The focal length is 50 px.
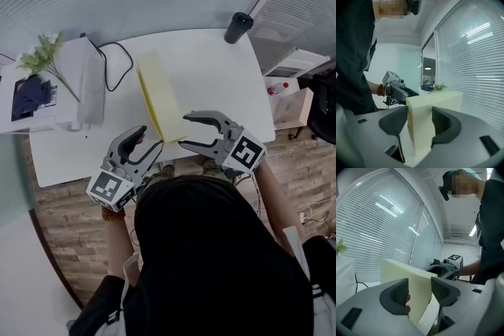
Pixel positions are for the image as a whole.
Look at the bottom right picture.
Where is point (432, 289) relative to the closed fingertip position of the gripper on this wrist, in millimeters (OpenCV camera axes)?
(20, 20, -26)

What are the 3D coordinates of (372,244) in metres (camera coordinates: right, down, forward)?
(-0.459, -0.077, 0.366)

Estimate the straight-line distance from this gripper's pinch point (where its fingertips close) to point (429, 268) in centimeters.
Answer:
10.8

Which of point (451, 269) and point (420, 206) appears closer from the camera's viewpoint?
point (451, 269)

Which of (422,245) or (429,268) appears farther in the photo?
(422,245)

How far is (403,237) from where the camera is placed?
672mm

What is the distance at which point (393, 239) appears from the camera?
552mm

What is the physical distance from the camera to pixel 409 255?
0.82m

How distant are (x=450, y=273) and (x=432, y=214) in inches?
70.26

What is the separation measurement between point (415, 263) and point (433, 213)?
5.468 ft

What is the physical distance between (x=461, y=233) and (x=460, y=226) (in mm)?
474

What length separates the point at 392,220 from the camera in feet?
1.65

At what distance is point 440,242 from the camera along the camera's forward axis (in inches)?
104.69

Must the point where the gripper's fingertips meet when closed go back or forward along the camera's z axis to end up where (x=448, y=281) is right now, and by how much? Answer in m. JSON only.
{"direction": "back", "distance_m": 0.049}

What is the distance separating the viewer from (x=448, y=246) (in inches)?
125.25

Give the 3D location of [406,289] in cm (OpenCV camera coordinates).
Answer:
(-2.5, 6.8, 7.6)

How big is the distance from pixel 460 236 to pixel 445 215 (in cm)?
174.0

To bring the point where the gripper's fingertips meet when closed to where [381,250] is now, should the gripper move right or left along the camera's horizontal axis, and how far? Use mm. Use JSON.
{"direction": "left", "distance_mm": 420}

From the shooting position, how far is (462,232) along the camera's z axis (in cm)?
244.6

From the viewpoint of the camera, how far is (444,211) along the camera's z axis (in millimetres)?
1793

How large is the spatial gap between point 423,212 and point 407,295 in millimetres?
1376

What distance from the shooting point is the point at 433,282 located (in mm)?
84

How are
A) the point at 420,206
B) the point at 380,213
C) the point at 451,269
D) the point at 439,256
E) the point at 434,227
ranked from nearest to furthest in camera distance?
the point at 451,269 → the point at 380,213 → the point at 420,206 → the point at 434,227 → the point at 439,256

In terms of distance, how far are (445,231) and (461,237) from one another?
3.698ft

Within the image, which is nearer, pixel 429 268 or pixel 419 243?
pixel 429 268

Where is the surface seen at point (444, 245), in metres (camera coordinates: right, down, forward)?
(1.724, -0.483, 3.341)

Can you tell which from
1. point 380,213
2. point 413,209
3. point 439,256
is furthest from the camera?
point 439,256
